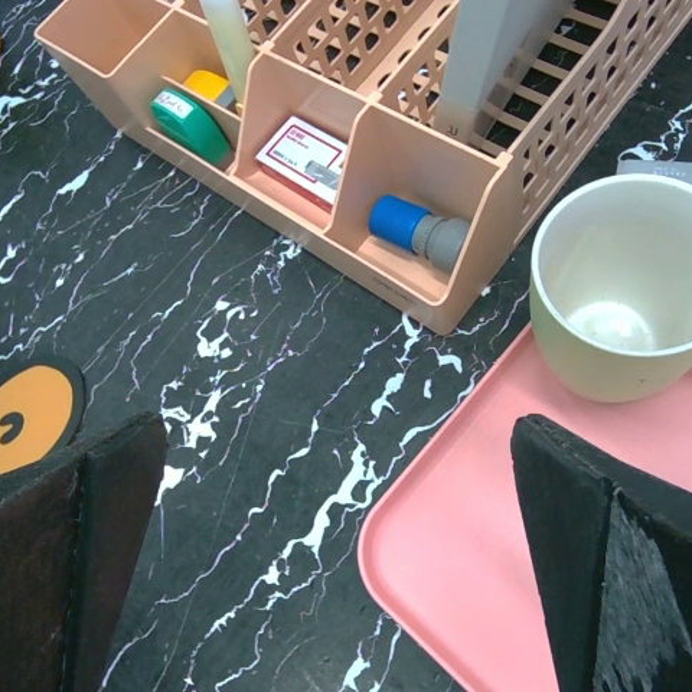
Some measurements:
Input: Find the displacement vector from the gripper fingertips to the smooth olive green mug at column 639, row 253, in millimetres, with components along the camera axes, x right, y up, z backward.
Output: [136, 65, -145]
